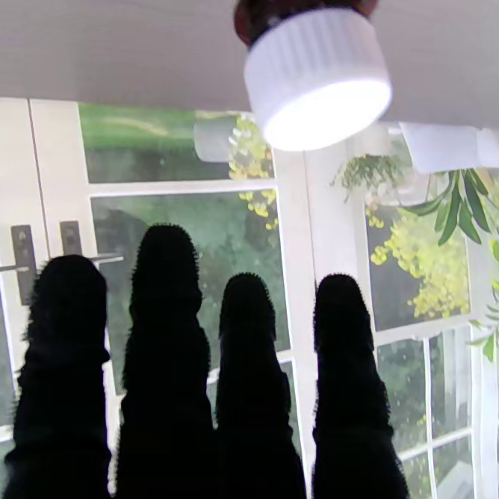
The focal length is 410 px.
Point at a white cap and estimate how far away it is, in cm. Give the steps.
Position in the image: (314, 78)
Edges: (249, 101), (383, 56)
Span in pixels = sqrt((383 - 249)^2 + (101 - 56)^2) = 141 px
True span ≈ 2.9 cm
Distance from the camera = focal length * true span / span in pixels = 410 * 2.9 / 141 = 8.4 cm
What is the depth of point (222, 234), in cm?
45.4
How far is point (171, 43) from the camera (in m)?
0.306
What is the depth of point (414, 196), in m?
0.575
